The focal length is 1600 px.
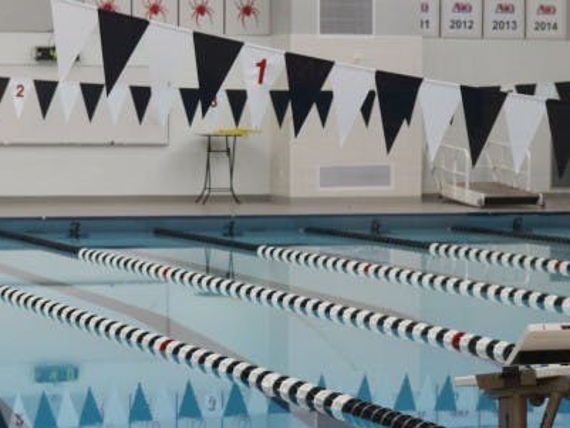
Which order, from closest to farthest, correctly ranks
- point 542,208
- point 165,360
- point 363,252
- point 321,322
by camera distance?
point 165,360
point 321,322
point 363,252
point 542,208

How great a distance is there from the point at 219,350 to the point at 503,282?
358 cm

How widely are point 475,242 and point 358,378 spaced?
6879 millimetres

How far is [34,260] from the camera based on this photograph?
12579mm

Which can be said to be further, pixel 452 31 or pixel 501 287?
pixel 452 31

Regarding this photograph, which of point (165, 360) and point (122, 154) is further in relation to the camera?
point (122, 154)

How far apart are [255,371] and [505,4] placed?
11.8m

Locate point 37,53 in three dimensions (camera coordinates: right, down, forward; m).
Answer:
(-2.59, -1.68, 16.77)

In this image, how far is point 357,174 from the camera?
17420 mm

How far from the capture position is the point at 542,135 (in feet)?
61.1

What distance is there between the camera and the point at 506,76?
60.5 ft

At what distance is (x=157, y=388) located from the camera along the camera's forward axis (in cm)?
729

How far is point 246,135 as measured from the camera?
57.3 ft

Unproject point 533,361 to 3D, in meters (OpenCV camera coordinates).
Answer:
(0.61, 0.36, 3.92)

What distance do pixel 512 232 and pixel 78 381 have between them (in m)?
8.22

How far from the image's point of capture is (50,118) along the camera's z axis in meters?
17.0

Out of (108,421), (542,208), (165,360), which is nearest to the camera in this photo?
(108,421)

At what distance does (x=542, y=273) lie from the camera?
39.0ft

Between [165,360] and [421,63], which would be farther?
[421,63]

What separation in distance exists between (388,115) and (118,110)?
28.3 ft

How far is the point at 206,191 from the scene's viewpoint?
1723 cm

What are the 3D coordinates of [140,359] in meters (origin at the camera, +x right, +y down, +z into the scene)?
(-0.73, 0.73, 8.07)

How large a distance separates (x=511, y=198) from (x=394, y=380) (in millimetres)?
9236
